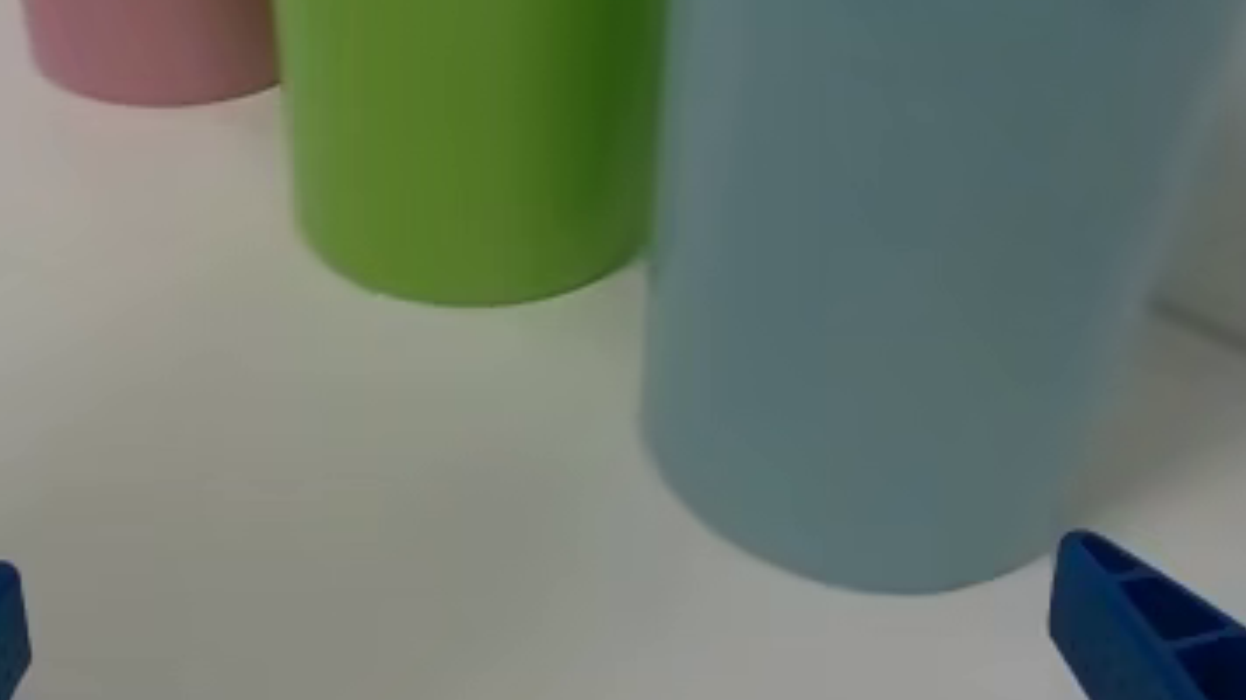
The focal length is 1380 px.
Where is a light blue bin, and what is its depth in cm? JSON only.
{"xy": [932, 92], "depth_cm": 32.0}
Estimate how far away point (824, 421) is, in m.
0.387
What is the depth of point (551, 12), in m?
0.461
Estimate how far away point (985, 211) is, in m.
0.337
